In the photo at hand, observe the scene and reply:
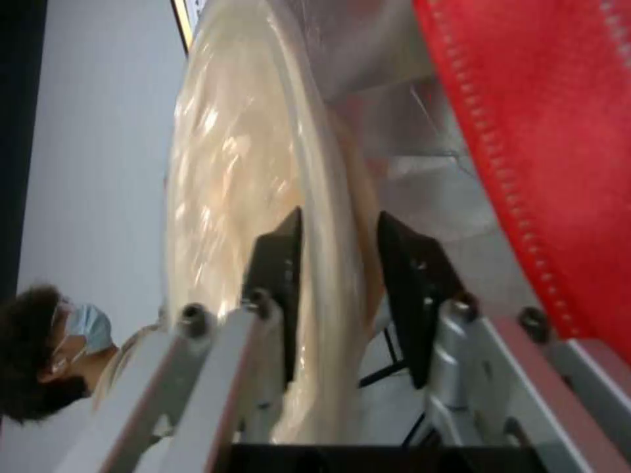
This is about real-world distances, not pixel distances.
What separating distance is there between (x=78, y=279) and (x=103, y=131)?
1.21m

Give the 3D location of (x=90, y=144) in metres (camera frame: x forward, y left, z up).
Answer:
(3.304, 2.354, 0.712)

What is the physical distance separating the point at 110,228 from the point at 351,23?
340.0 cm

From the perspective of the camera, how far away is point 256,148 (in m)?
0.18

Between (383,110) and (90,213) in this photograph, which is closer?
(383,110)

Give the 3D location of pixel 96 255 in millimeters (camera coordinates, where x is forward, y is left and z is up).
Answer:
(3004, 2077, -145)

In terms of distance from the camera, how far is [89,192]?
3.16 meters

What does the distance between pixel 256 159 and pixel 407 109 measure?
24.9 cm

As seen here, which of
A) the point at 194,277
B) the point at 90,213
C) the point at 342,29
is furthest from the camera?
the point at 90,213

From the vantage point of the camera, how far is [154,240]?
2989 millimetres

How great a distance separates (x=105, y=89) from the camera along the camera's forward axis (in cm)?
348.0

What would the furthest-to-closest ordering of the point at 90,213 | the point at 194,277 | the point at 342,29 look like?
the point at 90,213, the point at 342,29, the point at 194,277

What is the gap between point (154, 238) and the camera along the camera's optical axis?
3007 millimetres

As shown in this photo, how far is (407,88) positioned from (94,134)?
3.89 m

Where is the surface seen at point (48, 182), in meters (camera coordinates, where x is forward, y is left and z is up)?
(3.167, 2.685, 0.400)

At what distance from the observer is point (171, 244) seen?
199 millimetres

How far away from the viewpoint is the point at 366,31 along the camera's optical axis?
0.35 m

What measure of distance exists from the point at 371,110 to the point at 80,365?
1.00 meters

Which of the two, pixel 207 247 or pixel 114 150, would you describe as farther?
pixel 114 150

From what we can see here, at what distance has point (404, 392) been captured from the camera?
261.3cm

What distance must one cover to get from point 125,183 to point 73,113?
93.9cm

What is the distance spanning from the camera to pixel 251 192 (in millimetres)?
184

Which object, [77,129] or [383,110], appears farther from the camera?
[77,129]
